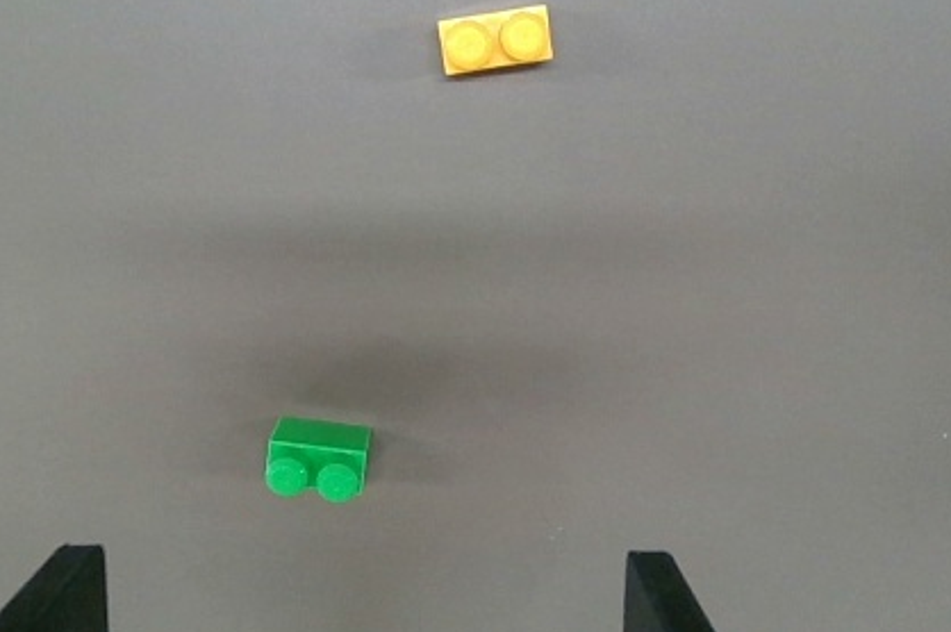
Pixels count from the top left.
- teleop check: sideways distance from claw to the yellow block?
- 0.051 meters to the right
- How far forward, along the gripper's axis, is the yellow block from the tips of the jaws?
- 0.361 meters
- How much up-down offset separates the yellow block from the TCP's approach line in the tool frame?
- 0.146 meters up
